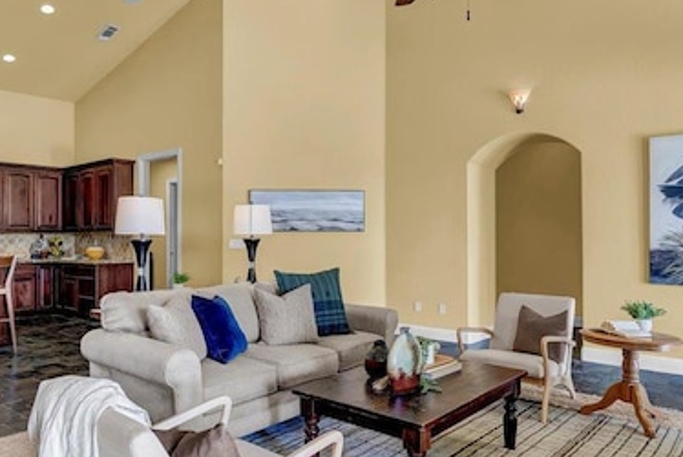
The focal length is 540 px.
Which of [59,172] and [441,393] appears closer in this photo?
[441,393]

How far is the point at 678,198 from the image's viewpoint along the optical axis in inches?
204

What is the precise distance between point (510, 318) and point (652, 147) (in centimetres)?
238

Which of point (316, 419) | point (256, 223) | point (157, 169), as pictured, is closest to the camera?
point (316, 419)

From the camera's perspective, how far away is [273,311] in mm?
3786

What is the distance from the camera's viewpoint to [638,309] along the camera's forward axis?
12.2 feet

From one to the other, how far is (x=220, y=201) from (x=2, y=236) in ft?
13.7

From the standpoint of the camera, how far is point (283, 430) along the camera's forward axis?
134 inches

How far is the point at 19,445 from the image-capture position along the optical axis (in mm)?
2955

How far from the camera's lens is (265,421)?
319 centimetres

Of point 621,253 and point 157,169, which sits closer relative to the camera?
point 621,253

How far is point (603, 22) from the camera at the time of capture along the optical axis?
5.59m

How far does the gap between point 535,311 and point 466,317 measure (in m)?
2.44

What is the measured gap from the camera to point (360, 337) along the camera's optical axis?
4.07 m

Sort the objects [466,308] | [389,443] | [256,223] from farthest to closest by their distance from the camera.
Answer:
[466,308] > [256,223] > [389,443]

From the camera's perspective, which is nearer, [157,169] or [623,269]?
[623,269]

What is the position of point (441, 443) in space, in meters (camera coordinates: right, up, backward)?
(0.58, -1.30, -3.33)

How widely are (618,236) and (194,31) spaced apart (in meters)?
5.35

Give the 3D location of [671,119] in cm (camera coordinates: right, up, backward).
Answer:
(295, 98, -527)

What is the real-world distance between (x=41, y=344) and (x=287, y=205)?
3245mm

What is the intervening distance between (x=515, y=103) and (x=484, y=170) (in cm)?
102

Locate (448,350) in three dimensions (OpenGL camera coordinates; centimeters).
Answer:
(113, -132, -601)

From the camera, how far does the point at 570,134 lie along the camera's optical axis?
5.77 meters
